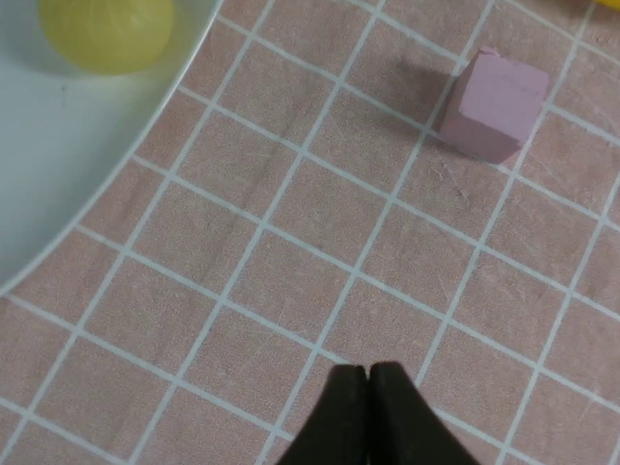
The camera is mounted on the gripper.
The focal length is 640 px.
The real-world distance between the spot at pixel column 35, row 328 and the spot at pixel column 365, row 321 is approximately 144 millimeters.
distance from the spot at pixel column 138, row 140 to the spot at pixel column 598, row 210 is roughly 217 millimeters
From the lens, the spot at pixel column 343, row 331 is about 288 millimeters away.
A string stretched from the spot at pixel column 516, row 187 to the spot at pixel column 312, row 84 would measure 110 millimeters.
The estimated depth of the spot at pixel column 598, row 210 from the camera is 305 millimeters.
